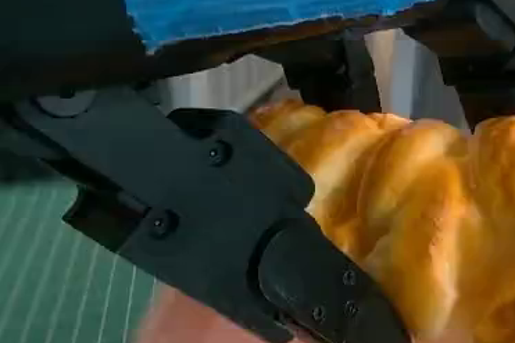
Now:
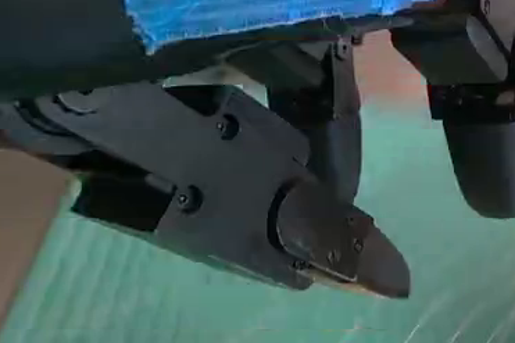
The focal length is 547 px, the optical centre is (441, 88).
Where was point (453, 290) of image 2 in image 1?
out of view
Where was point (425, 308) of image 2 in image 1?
out of view
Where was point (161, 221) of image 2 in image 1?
on the gripper
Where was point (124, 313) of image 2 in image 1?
out of view
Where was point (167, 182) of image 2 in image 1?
on the gripper
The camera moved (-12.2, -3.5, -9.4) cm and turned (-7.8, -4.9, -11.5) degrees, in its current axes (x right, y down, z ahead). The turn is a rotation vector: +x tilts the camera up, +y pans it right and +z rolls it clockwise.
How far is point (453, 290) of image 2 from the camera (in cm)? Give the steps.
Same point in image 1: out of view, so can't triangulate
Depth ≈ 30.9 cm
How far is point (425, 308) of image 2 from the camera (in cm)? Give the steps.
Same point in image 1: out of view, so can't triangulate
Depth ≈ 29.5 cm
